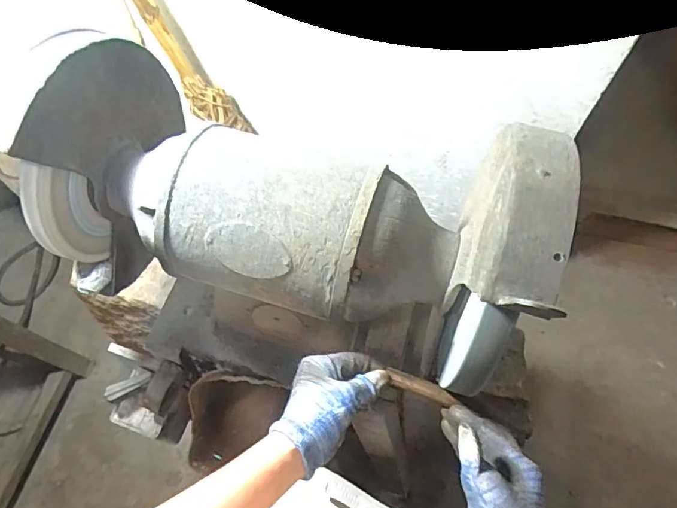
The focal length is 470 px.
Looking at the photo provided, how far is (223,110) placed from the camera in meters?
0.961

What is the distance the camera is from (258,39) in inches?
52.07

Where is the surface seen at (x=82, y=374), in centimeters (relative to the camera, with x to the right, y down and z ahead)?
(-77.7, 36.4, 138.4)

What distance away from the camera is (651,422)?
4.206 feet

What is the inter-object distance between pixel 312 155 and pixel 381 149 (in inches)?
25.96

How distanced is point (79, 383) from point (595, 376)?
1.497 meters

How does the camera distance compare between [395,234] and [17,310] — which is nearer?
[395,234]

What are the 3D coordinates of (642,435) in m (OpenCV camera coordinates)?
(0.794, 0.477, 1.265)

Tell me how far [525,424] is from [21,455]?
1.242m

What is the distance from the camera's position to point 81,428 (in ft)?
4.304

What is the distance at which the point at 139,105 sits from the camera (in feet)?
1.644

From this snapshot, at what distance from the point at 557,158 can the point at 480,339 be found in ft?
0.465

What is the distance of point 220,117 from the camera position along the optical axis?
3.156 feet

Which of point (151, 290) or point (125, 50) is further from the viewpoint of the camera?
point (151, 290)

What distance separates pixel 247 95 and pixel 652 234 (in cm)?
129.4

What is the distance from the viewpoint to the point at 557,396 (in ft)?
4.236

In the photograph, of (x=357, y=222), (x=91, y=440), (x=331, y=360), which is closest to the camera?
(x=357, y=222)

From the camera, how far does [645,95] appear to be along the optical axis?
1324 millimetres

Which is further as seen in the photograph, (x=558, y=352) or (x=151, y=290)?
(x=558, y=352)

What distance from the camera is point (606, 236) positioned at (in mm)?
1510

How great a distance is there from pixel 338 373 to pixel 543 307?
22.3 cm

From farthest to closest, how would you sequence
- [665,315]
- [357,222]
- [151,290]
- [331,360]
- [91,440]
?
[665,315] > [91,440] > [151,290] > [331,360] > [357,222]

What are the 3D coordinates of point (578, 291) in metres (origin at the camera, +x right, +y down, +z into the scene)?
(0.719, 0.114, 1.454)
